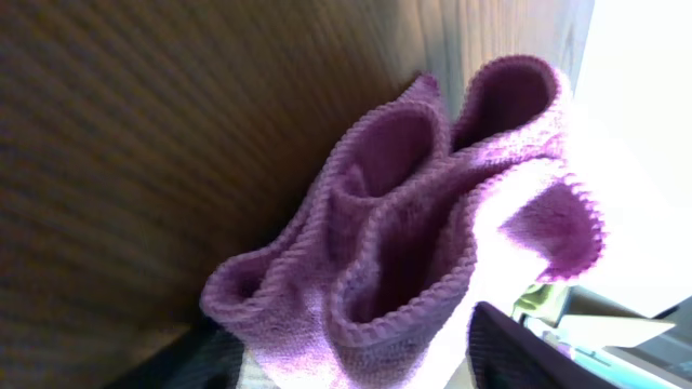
the cloth @ column 446, row 201 left/right of gripper - right
the cloth @ column 446, row 201 forward offset from the gripper tips along the gripper's axis - 0.01 m
